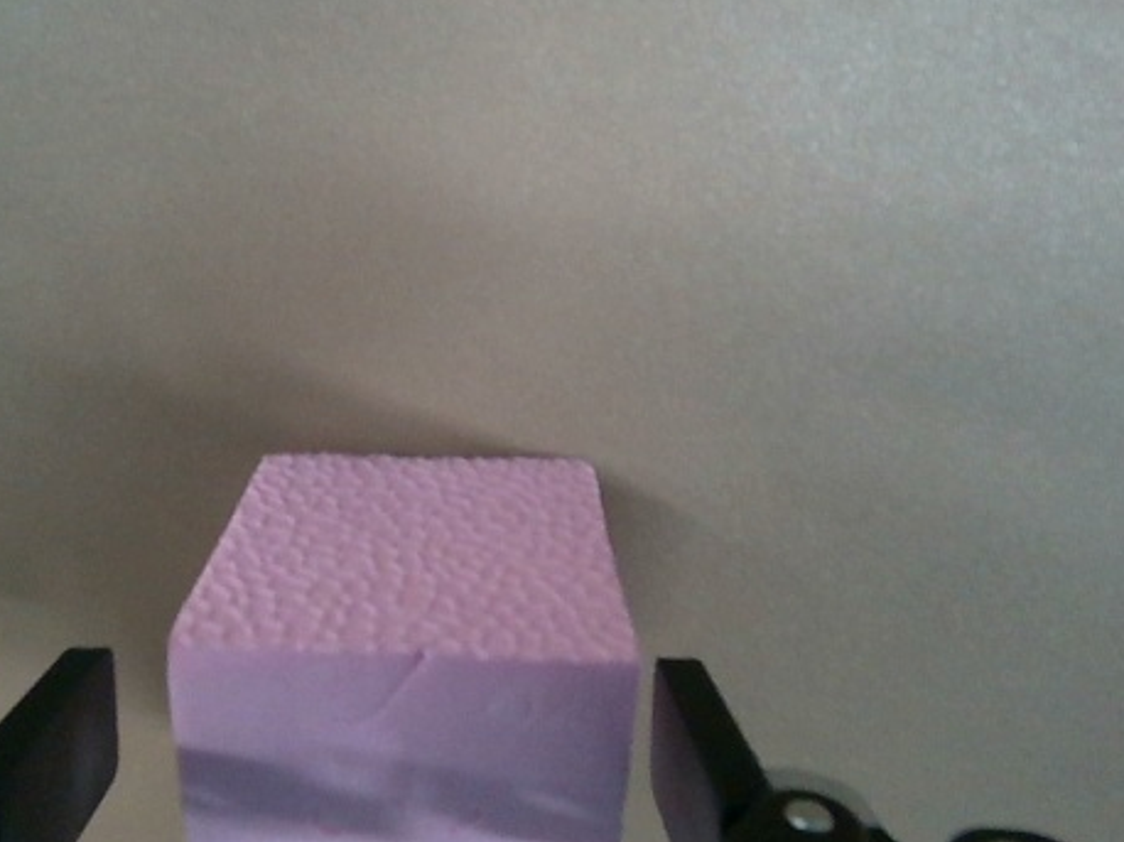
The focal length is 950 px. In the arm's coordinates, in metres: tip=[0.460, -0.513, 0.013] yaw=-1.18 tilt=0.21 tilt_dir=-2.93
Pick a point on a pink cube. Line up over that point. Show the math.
Pink cube: pixel (401, 610)
Going straight down, the gripper lands at: (384, 709)
Offset right in the image: about 0.007 m
Offset up in the image: about 0.039 m
Image right, in the arm's axes = (cos(yaw), sin(yaw)) = (cos(-1.18), sin(-1.18)) = (0.381, -0.925)
Image up, in the arm's axes = (-sin(yaw), cos(yaw)) = (0.925, 0.381)
Move = offset right * image right + offset up * image up = 0.007 * (0.381, -0.925) + 0.039 * (0.925, 0.381) = (0.039, 0.008) m
Goal = tip + move = (0.460, -0.513) + (0.039, 0.008) = (0.499, -0.505) m
Distance to move = sqrt(0.039^2 + 0.008^2) = 0.040 m
Lined up before moving (within 0.02 m)? 0.040 >= 0.02, so no
